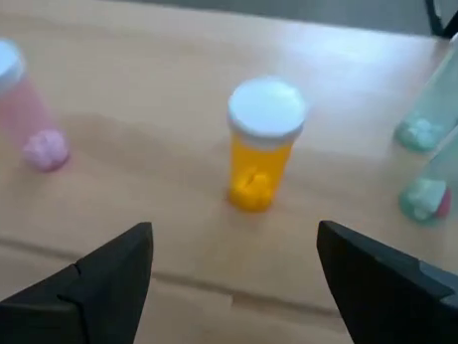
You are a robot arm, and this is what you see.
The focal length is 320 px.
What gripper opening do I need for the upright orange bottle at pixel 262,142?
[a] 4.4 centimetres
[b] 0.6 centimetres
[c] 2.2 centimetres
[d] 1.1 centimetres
c

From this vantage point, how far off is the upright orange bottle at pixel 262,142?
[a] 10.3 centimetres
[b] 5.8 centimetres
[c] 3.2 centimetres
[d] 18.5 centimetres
a

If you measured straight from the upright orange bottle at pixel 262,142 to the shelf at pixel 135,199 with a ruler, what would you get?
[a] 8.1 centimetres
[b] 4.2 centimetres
a

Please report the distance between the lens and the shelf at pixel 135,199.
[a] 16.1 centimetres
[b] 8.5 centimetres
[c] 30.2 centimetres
a

